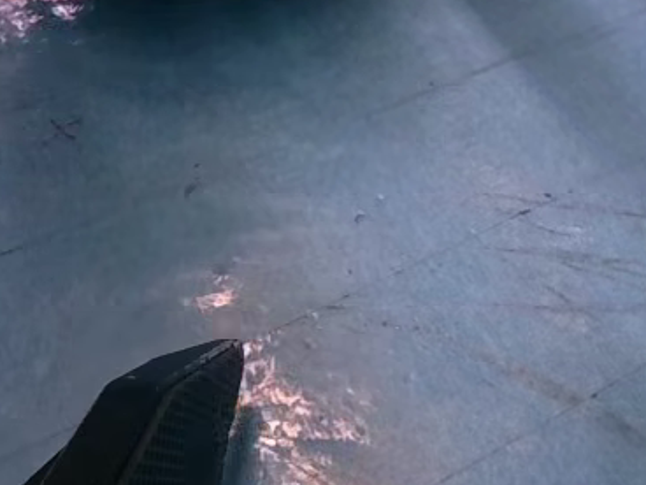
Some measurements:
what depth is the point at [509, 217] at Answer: 13.8 cm
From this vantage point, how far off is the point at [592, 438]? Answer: 11.4 cm
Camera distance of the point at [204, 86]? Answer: 15.4 cm
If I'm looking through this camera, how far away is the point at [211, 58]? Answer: 15.8 cm
